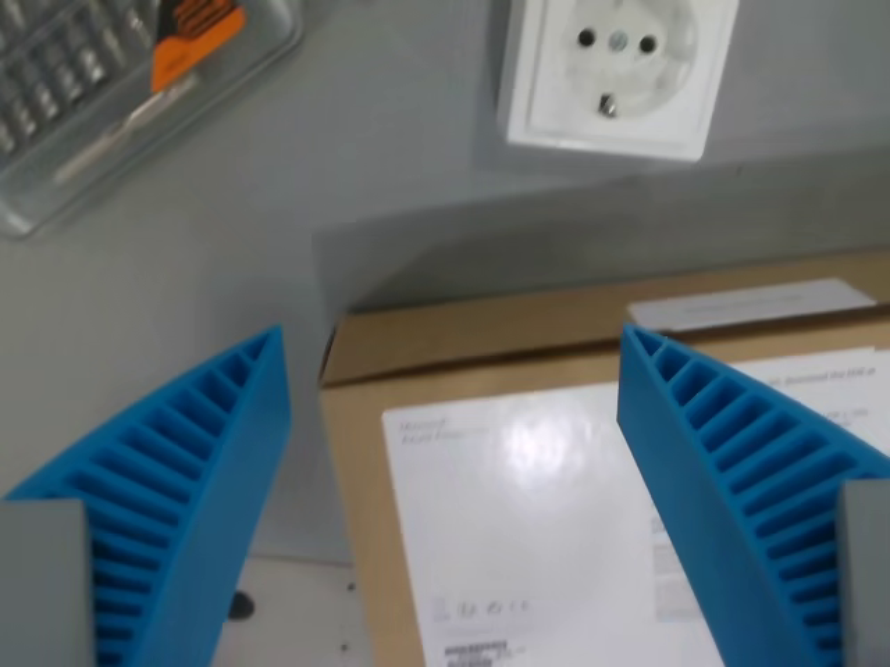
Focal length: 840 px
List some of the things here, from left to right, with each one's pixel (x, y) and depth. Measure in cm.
clear plastic drill case: [88, 86], 27.8 cm
brown cardboard box: [376, 364], 28.3 cm
white power socket: [622, 77], 26.4 cm

